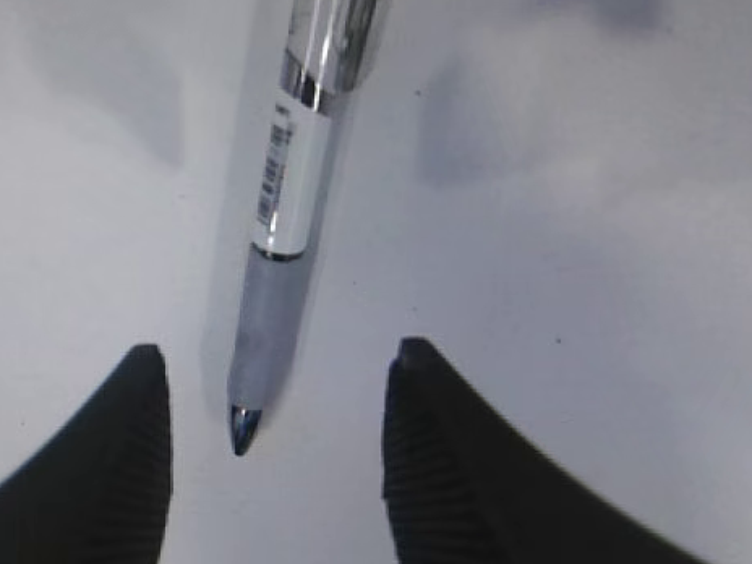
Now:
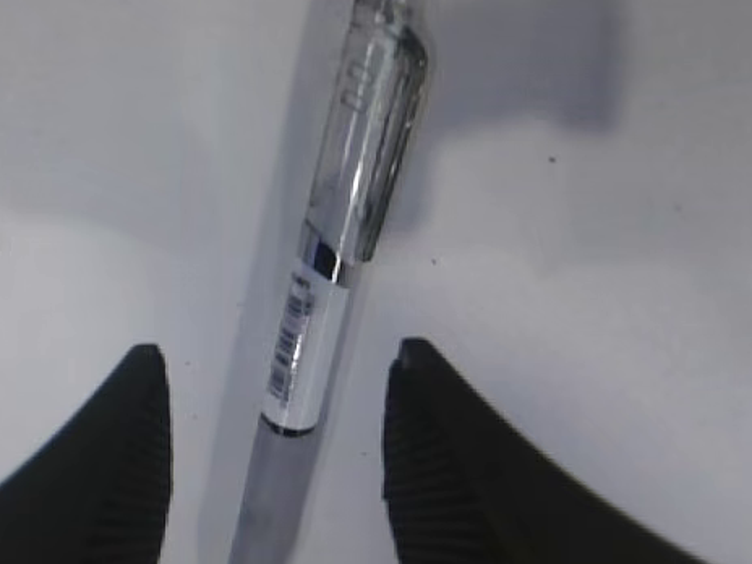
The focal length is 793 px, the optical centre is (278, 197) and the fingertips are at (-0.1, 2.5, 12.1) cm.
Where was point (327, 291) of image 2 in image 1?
[308, 119]
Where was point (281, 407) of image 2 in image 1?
[268, 233]
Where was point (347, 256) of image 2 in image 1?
[327, 85]
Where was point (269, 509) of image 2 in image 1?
[263, 332]
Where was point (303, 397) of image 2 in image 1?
[289, 223]
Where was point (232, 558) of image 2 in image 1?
[231, 374]
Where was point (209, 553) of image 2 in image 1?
[211, 377]
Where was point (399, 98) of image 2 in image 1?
out of view
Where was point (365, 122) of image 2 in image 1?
out of view
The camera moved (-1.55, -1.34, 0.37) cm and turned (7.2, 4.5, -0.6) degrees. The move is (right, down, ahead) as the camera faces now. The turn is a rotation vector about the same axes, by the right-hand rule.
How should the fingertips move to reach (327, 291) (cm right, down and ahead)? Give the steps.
Same point in image 1: (308, 119)
Lens distortion: small
With the camera's turn undone = (308, 119) rotated by (-7.2, -4.5, 0.6) degrees = (246, 219)
Parallax in x = 246 - 327 = -81 px
Pixels from centre = 246 - 278 = -32 px
Depth = (focal length * move right - pixels from centre * move ahead) / parallax = (793 * (-1.55) - (-32) * 0.37) / (-81) = (-1229.15 - (-11.84)) / (-81) = -1217.31 / (-81) = 15.0 cm
Right of the camera = (x - centre x) * depth / focal length = (327 - 278) * 15.0 / 793 = 0.9 cm
Down from the camera = (y - centre y) * depth / focal length = (291 - 197) * 15.0 / 793 = 1.8 cm
From the fingertips = (right, down, depth) - fingertips = (0.9, 1.8, 15.0) - (-0.1, 2.5, 12.1) = (1.0, -0.7, 2.9) cm
Between the fingers? no
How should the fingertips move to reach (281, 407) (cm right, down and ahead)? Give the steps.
Same point in image 1: (268, 233)
Lens distortion: small
With the camera's turn undone = (268, 233) rotated by (-7.2, -4.5, 0.6) degrees = (204, 334)
Parallax in x = 204 - 281 = -77 px
Pixels from centre = 204 - 278 = -74 px
Depth = (focal length * move right - pixels from centre * move ahead) / parallax = (793 * (-1.55) - (-74) * 0.37) / (-77) = (-1229.15 - (-27.38)) / (-77) = -1201.77 / (-77) = 15.6 cm
Right of the camera = (x - centre x) * depth / focal length = (281 - 278) * 15.6 / 793 = 0.1 cm
Down from the camera = (y - centre y) * depth / focal length = (407 - 197) * 15.6 / 793 = 4.1 cm
From the fingertips = (right, down, depth) - fingertips = (0.1, 4.1, 15.6) - (-0.1, 2.5, 12.1) = (0.2, 1.6, 3.5) cm
Between the fingers? no
